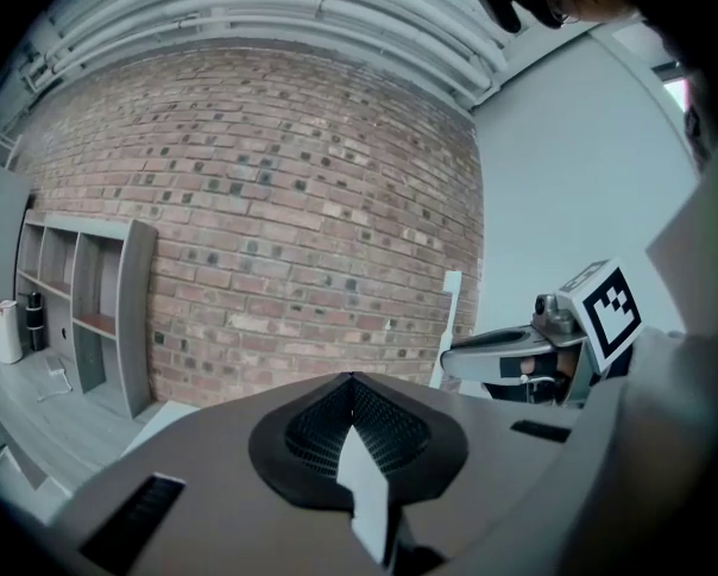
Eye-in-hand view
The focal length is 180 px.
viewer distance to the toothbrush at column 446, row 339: 17 cm
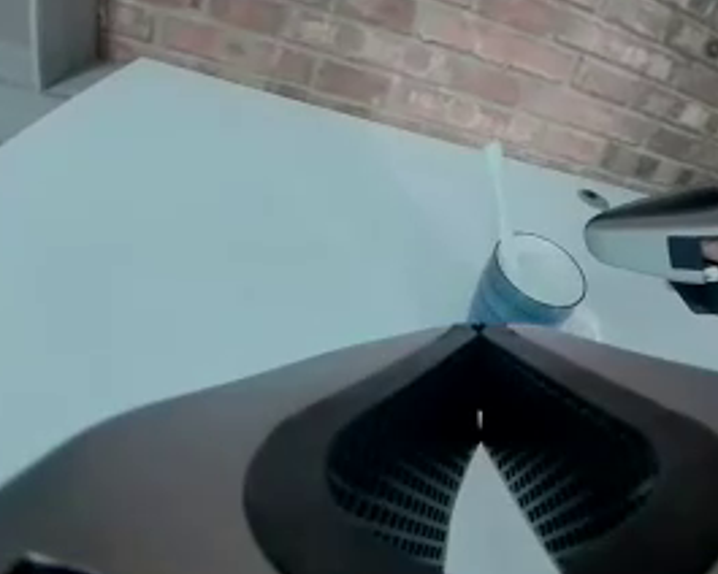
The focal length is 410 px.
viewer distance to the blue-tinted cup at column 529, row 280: 27 cm
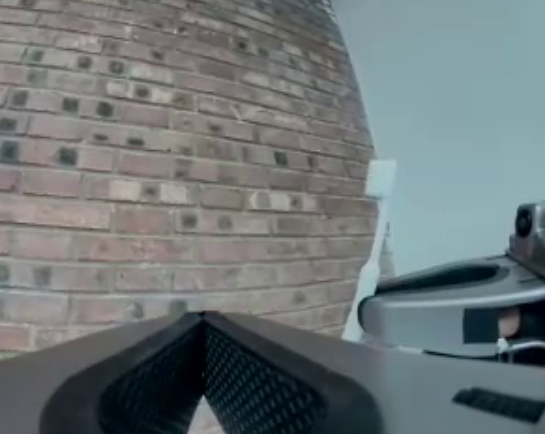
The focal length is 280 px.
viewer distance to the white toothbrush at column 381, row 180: 18 cm
